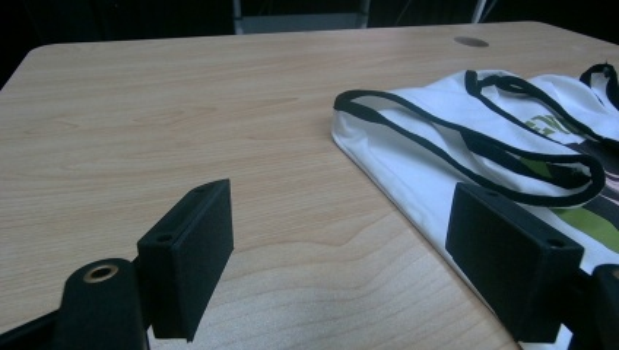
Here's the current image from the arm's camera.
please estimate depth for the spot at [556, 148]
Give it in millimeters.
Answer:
208
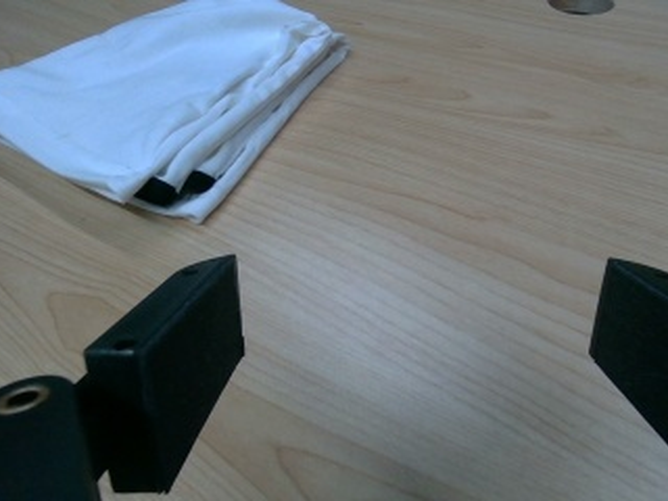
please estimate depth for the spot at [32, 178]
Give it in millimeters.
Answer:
266
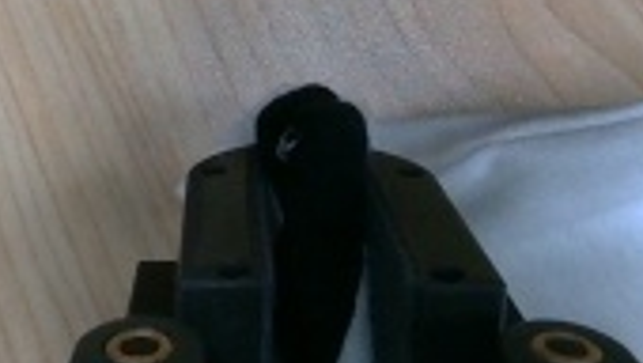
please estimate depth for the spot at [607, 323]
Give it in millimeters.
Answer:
122
